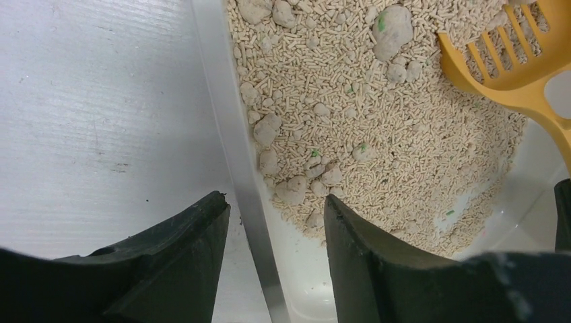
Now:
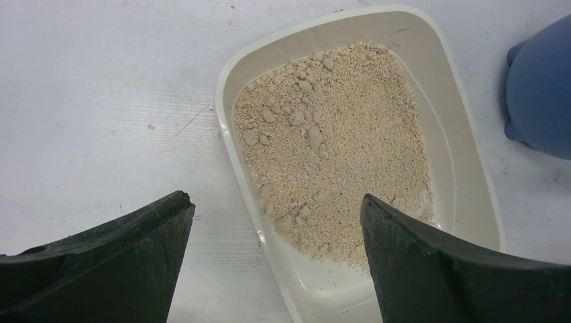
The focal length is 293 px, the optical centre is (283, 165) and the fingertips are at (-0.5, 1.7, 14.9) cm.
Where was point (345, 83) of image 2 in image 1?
out of view
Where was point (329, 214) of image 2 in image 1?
[370, 183]
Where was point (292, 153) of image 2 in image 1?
[337, 59]
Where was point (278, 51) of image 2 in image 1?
out of view
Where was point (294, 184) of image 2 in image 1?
[325, 122]
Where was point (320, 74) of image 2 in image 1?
out of view
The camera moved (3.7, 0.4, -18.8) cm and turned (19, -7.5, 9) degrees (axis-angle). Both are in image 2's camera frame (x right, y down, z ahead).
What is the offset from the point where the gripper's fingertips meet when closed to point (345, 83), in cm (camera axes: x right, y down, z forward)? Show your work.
In image 1: out of view, so can't triangulate
Estimated depth: about 36.8 cm
Right of the camera = (x - centre x) * depth / focal length = (345 - 283) * 36.8 / 293 = 7.8 cm
Down from the camera = (y - centre y) * depth / focal length = (83 - 165) * 36.8 / 293 = -10.3 cm
From the fingertips = (right, down, depth) - fingertips = (7.8, -10.3, 36.8) - (-0.5, 1.7, 14.9) = (8.3, -12.0, 21.9) cm
Between the fingers? no
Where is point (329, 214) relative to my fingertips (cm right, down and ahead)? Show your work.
In image 1: (370, 183)
Lens distortion: small
With the camera's turn undone = (370, 183) rotated by (-19, 7.5, -9) degrees = (432, 270)
Shift in x = 432 - 329 = 103 px
Pixels from centre = 432 - 283 = 149 px
Depth = (focal length * move right - pixels from centre * move ahead) / shift = (293 * 3.7 - 149 * (-18.8)) / 103 = (1084.1 - (-2801.2)) / 103 = 3885.3 / 103 = 37.7 cm
Right of the camera = (x - centre x) * depth / focal length = (329 - 283) * 37.7 / 293 = 5.9 cm
Down from the camera = (y - centre y) * depth / focal length = (214 - 165) * 37.7 / 293 = 6.3 cm
From the fingertips = (right, down, depth) - fingertips = (5.9, 6.3, 37.7) - (-0.5, 1.7, 14.9) = (6.4, 4.6, 22.8) cm
Between the fingers? no
